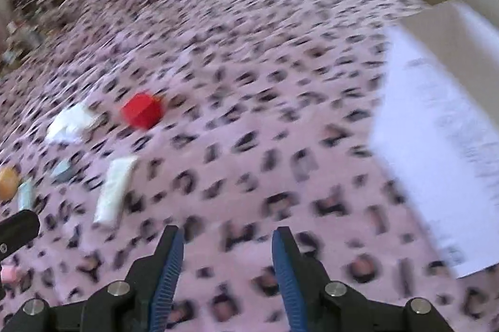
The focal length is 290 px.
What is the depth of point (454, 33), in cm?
20.1
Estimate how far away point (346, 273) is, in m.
0.252
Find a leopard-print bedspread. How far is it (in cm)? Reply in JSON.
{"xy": [267, 75], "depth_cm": 46.8}
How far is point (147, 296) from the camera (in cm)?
7.9
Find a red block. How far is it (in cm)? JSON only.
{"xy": [143, 112], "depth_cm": 45.3}
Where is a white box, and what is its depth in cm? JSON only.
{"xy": [462, 142], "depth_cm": 15.6}
